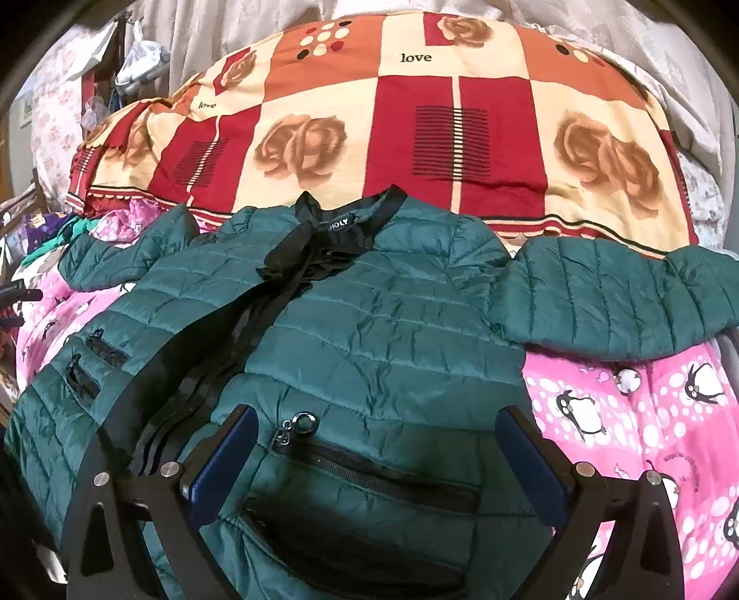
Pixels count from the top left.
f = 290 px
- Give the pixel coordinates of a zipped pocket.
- (369, 470)
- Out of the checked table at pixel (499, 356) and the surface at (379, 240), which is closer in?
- The camera can't see the checked table from here.
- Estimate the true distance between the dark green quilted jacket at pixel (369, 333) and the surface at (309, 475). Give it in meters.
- My estimate is 0.118m.
